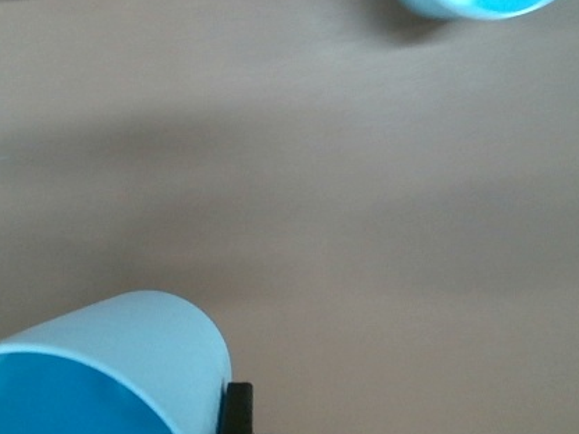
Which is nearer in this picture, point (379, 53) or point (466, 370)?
point (379, 53)

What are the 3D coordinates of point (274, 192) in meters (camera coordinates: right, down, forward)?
(-0.010, -0.016, 0.346)

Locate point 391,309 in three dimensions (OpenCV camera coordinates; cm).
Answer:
(6.8, 6.2, 36.6)

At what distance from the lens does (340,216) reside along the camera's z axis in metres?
0.351

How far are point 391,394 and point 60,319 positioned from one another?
0.287 meters

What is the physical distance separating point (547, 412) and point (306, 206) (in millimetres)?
226

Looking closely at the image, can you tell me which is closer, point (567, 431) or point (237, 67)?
point (237, 67)

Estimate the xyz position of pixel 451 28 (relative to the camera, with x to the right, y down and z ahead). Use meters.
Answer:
(0.097, -0.113, 0.327)

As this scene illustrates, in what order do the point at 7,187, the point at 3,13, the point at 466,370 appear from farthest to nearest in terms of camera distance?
the point at 466,370
the point at 7,187
the point at 3,13

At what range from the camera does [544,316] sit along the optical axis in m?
0.371

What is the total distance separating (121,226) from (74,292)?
5.9cm

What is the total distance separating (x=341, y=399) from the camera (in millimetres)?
381

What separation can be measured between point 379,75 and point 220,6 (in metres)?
0.105

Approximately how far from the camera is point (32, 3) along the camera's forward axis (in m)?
0.315

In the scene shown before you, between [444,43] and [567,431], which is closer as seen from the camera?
[444,43]

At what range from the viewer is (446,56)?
33.0 centimetres

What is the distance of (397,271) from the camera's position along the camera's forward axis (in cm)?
36.0

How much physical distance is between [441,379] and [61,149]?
11.74 inches

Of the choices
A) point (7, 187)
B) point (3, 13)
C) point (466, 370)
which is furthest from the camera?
point (466, 370)

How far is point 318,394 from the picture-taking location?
0.379m

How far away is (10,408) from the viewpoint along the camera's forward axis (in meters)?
0.158

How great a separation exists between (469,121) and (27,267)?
0.303 metres

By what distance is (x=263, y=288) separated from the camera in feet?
1.183
